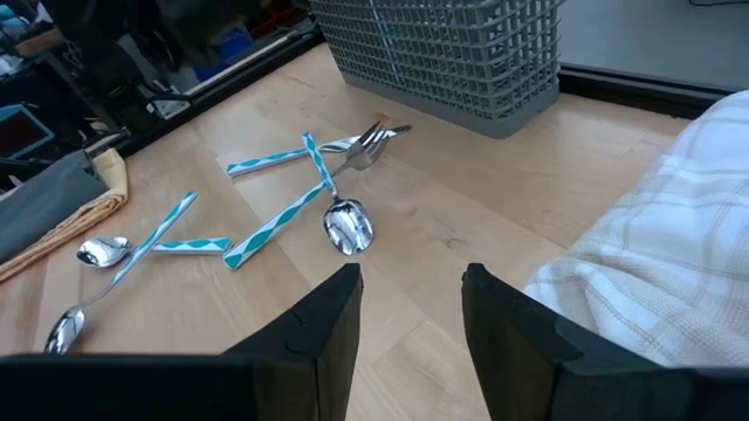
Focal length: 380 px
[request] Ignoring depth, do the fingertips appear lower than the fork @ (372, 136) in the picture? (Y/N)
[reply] Y.
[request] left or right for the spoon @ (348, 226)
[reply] Left.
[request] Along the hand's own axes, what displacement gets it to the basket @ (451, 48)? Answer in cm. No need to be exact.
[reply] Right by 5 cm; up by 7 cm; forward by 25 cm.
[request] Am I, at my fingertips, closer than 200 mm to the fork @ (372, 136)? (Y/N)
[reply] N.
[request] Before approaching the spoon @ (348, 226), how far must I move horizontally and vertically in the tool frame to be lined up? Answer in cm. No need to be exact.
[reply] Left by 3 cm; down by 6 cm.
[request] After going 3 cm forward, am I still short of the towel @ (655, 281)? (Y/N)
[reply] Y.
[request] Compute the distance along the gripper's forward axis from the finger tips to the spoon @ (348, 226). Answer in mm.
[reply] 189 mm.
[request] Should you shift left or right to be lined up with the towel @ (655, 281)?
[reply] Right.
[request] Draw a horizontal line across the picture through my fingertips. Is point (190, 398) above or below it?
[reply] Below.
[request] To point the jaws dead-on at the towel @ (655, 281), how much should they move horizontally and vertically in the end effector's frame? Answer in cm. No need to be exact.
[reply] Right by 12 cm; down by 3 cm.
